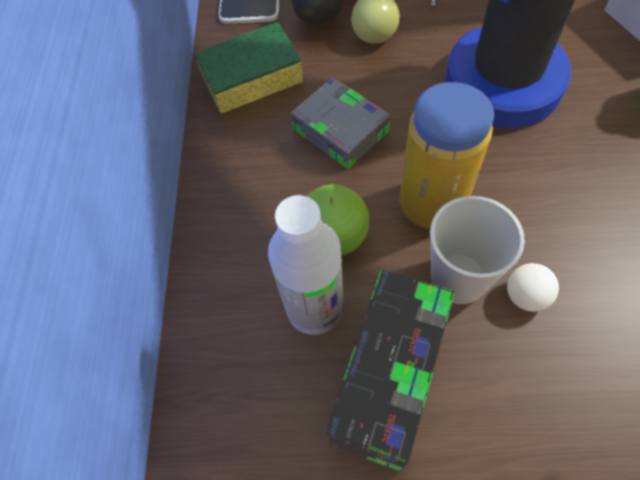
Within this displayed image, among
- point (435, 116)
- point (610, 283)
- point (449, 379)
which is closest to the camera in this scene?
point (435, 116)

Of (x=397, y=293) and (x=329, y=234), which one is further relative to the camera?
(x=397, y=293)

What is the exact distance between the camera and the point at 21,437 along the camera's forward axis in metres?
0.290

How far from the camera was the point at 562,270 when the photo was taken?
0.522 metres

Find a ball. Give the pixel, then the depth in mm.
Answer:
(375, 20), 629 mm

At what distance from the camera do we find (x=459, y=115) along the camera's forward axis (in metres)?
0.435

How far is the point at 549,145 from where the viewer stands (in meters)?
0.590

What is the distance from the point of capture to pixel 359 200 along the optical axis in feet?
1.672

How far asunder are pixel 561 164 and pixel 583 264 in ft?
0.381

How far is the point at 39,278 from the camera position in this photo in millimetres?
315

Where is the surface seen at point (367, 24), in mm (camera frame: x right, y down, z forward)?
(55, -249, 633)

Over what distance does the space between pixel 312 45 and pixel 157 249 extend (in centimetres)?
33.0

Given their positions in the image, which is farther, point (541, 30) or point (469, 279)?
point (541, 30)

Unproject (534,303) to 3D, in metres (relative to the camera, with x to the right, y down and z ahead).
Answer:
(0.187, 0.055, 0.477)

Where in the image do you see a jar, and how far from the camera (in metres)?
(444, 149), 0.435 metres

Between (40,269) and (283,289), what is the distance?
175 millimetres

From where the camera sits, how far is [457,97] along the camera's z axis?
443 millimetres

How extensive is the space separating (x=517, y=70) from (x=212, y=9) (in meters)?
0.400

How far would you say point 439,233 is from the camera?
482 mm
